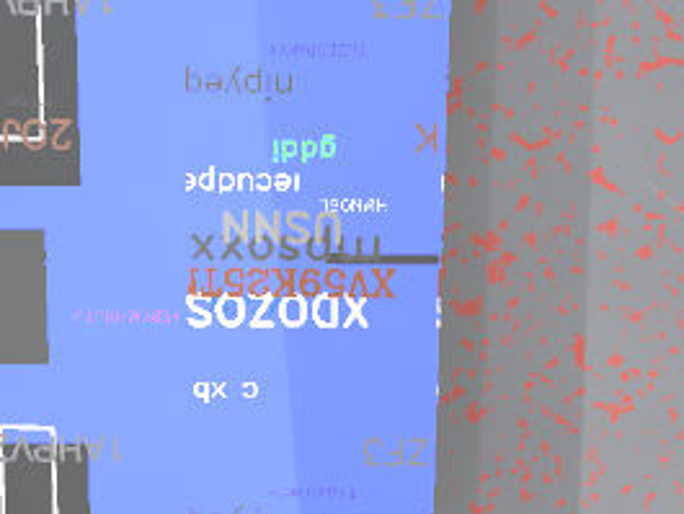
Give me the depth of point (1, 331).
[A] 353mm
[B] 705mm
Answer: [A]
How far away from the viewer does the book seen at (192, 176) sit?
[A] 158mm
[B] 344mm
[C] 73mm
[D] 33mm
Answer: [B]
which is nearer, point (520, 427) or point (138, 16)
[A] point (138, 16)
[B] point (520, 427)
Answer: [A]
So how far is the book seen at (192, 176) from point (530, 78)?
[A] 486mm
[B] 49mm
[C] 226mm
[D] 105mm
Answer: [D]
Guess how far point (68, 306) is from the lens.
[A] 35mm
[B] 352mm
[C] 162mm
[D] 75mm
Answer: [B]
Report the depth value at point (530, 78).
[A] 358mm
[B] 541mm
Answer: [A]
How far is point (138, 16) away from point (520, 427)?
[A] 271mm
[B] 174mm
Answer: [B]
